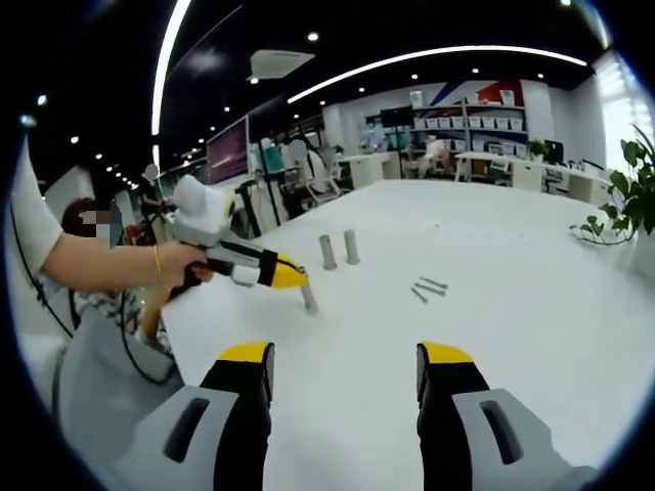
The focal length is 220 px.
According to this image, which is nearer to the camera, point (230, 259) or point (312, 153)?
point (230, 259)

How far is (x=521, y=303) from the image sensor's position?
0.22 metres

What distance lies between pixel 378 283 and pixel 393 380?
6.83 inches

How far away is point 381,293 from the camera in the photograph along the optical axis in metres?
0.32

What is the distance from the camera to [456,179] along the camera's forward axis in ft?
8.70

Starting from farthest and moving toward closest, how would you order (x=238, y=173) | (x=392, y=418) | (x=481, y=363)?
(x=238, y=173) > (x=481, y=363) > (x=392, y=418)

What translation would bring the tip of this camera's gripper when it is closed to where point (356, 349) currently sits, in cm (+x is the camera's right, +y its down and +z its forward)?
(1.8, 5.5, 11.0)

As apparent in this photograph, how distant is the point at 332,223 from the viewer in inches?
25.28

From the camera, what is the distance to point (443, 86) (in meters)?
3.67

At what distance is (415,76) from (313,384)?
5.90 m

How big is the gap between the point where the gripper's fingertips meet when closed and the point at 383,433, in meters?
0.11

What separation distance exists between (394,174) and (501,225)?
3644mm

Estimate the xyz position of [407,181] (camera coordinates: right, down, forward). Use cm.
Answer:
(36.3, -35.6, 105.3)

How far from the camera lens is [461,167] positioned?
267.6cm

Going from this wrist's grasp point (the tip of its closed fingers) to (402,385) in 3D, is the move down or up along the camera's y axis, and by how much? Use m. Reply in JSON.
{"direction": "down", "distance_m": 0.074}

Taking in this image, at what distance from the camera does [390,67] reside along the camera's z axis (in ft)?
11.89

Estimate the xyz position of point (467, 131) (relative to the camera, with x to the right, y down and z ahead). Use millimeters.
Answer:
(2862, -2631, 3671)

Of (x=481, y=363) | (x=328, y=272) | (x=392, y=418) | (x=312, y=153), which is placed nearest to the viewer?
(x=392, y=418)

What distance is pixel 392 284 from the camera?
33.5 cm

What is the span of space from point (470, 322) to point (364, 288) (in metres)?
0.17

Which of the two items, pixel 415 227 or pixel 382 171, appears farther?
pixel 382 171

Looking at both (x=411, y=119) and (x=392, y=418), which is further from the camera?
(x=411, y=119)

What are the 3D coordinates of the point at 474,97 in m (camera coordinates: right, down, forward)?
(3.056, -3.419, 3.241)

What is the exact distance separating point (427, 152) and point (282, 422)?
185.59 inches

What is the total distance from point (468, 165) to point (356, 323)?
15.744 ft

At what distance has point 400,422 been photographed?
0.14m

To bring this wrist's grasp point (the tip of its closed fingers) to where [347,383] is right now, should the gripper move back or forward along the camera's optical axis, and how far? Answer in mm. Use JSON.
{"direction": "forward", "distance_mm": 71}
